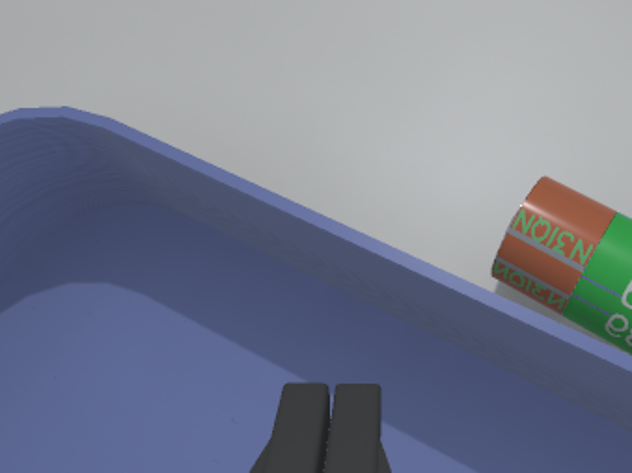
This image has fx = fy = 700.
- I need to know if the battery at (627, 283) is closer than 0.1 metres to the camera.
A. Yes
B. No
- B
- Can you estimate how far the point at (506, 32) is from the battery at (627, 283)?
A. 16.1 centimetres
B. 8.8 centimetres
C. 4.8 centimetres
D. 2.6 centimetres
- B
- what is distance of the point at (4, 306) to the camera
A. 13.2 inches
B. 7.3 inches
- B
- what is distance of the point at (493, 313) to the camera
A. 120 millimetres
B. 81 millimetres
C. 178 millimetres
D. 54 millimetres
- A
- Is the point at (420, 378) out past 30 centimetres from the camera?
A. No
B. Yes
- A
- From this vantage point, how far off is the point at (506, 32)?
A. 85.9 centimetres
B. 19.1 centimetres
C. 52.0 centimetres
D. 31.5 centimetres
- B
